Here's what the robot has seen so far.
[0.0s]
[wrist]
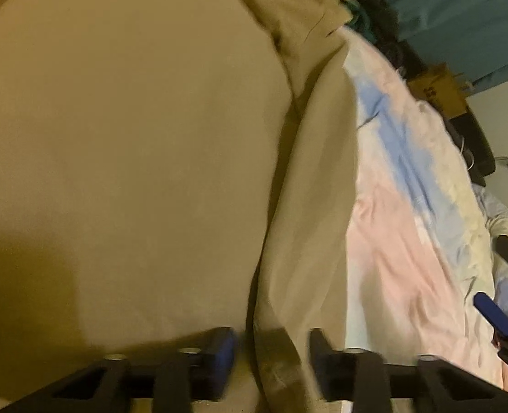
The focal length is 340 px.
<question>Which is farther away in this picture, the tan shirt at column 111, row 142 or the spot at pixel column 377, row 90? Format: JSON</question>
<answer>{"estimate": "spot at pixel column 377, row 90"}</answer>
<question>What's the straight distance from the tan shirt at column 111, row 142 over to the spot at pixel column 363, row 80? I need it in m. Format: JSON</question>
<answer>{"estimate_m": 0.468}</answer>
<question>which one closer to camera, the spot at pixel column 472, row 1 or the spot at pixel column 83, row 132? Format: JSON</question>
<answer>{"estimate": "spot at pixel column 83, row 132"}</answer>
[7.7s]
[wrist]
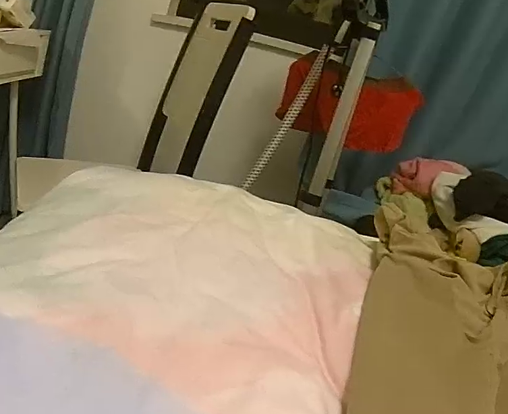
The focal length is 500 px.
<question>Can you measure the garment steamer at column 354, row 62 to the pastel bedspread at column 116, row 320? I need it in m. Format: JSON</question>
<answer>{"estimate_m": 0.872}</answer>
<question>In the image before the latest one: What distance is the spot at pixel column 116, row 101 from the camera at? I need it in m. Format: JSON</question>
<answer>{"estimate_m": 0.175}</answer>
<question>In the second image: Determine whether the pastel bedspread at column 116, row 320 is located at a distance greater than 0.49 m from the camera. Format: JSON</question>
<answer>{"estimate": false}</answer>
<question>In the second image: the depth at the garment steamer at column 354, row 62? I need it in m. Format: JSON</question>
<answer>{"estimate_m": 1.069}</answer>
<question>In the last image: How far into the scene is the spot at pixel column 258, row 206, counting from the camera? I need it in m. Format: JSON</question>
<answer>{"estimate_m": 0.655}</answer>
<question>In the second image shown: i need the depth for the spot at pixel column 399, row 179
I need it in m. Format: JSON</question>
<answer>{"estimate_m": 1.443}</answer>
